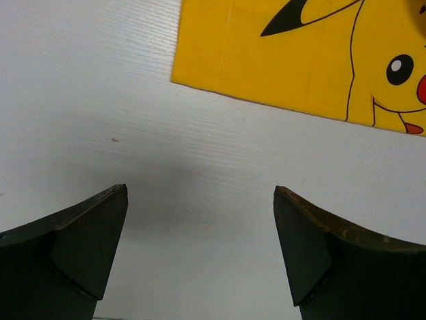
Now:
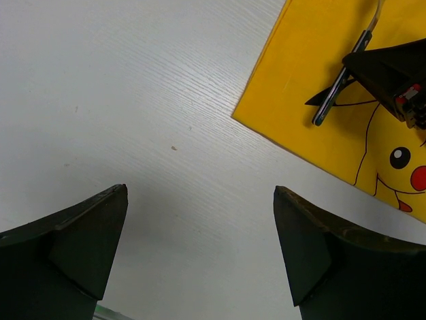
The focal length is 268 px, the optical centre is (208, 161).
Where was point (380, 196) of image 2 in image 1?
[380, 124]
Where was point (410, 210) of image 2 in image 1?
[421, 131]
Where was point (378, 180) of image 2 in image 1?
[376, 106]
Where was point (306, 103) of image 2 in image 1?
[262, 33]
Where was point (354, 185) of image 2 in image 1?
[346, 120]
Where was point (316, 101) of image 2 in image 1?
[275, 27]
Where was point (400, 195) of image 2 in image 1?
[406, 116]
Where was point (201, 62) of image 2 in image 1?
[109, 20]
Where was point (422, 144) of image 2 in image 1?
out of view
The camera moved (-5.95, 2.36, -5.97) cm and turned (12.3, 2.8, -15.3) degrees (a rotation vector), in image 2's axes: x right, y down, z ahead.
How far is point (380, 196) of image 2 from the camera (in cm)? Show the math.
In image 1: (380, 124)
Lens distortion: small
Without the rotation = (380, 124) rotated by (-12.3, -2.8, 15.3) degrees = (360, 226)
Shift in y = 226 − 196 = 30 px
Pixels from centre = 226 − 161 = 65 px
Depth = (focal length × move down − pixels from centre × move ahead) ÷ shift = (268 × 2.36 − 65 × (-5.97)) ÷ 30 = (632.48 − (-388.05)) ÷ 30 = 1020.53 ÷ 30 = 34.0 cm
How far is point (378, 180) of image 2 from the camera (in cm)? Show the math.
In image 1: (376, 106)
Lens distortion: small
Without the rotation = (376, 106) rotated by (-12.3, -2.8, 15.3) degrees = (359, 207)
Shift in y = 207 − 180 = 27 px
Pixels from centre = 207 − 161 = 46 px
Depth = (focal length × move down − pixels from centre × move ahead) ÷ shift = (268 × 2.36 − 46 × (-5.97)) ÷ 27 = (632.48 − (-274.62)) ÷ 27 = 907.1 ÷ 27 = 33.6 cm
